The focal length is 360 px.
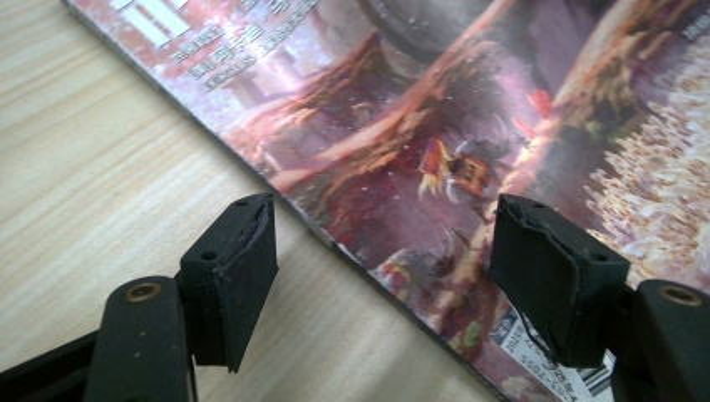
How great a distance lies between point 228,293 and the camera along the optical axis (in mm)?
66

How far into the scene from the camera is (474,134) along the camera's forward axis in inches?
4.75

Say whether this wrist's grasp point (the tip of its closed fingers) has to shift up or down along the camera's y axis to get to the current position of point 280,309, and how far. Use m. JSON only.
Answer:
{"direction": "down", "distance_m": 0.024}

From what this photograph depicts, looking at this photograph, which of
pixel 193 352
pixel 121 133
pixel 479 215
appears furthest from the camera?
pixel 121 133

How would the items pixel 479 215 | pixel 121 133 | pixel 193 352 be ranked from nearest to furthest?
pixel 193 352 < pixel 479 215 < pixel 121 133

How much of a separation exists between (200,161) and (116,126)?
0.034 meters

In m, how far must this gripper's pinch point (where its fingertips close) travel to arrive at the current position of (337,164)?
0.024

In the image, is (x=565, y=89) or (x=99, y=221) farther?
(x=565, y=89)

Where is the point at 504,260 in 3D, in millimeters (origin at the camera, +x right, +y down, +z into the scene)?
(37, 15, 90)

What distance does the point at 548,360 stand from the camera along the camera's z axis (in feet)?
0.356

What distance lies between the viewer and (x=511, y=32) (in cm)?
14.5

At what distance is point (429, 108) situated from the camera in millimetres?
125

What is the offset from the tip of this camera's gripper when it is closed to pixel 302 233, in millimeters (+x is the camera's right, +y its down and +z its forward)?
(-27, 3, 5)

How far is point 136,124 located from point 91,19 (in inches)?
2.26

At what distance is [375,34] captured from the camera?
14.0 cm

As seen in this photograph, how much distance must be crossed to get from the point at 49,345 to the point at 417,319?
0.101m

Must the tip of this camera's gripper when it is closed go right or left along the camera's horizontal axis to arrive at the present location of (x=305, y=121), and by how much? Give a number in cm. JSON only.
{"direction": "left", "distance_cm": 2.6}

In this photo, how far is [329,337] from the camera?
0.104m

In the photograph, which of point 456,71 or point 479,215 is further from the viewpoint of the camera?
point 456,71

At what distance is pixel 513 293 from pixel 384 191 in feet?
0.140

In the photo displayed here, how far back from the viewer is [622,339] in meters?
0.064

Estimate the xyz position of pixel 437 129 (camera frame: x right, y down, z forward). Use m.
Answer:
(0.027, -0.023, 0.120)

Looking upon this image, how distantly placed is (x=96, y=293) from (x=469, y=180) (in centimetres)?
11.4

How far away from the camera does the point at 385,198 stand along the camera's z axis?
0.104m

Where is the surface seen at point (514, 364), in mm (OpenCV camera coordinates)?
(47, 48, 107)

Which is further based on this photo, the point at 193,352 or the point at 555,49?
the point at 555,49

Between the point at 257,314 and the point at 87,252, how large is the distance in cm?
6.4
